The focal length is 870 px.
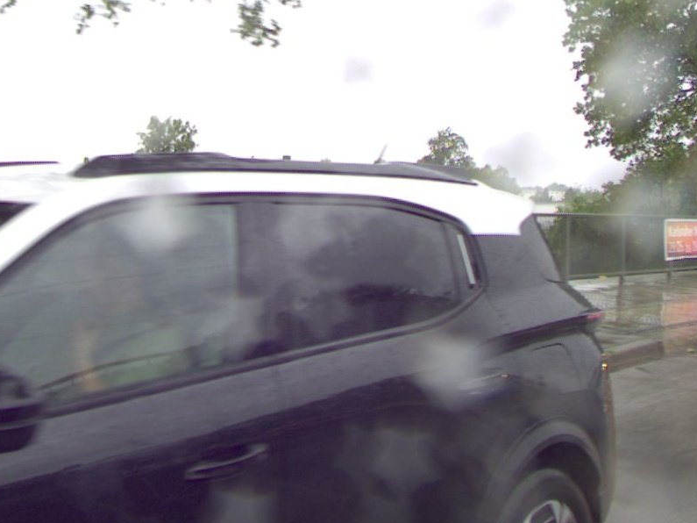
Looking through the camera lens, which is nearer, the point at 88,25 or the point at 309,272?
the point at 309,272

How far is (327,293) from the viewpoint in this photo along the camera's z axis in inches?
139

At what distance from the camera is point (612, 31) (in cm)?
3337

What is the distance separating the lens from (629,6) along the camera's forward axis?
29013 mm

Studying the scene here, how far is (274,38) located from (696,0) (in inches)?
1021

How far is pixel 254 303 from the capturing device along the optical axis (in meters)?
3.84

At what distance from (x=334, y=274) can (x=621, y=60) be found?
28325 millimetres

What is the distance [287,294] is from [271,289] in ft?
0.93

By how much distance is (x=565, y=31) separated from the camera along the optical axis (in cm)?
3092

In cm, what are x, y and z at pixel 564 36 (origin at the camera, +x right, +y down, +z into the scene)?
(756, -781, 3242)

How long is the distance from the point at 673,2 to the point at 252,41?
2323 centimetres

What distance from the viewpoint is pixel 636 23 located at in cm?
2866

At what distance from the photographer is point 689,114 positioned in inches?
1148

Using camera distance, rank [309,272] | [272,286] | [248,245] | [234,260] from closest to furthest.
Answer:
1. [234,260]
2. [248,245]
3. [309,272]
4. [272,286]

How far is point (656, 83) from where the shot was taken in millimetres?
34429

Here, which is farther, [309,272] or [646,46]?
[646,46]

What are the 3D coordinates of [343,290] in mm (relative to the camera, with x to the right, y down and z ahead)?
(-35, 102, 3399)

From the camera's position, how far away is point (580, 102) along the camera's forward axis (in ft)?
112

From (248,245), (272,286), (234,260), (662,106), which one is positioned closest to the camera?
(234,260)

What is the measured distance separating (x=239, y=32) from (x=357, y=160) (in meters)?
7.87

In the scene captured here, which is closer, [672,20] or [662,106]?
[672,20]

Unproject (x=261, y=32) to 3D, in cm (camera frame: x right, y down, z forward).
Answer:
(-117, -289, 1128)

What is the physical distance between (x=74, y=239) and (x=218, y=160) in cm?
45
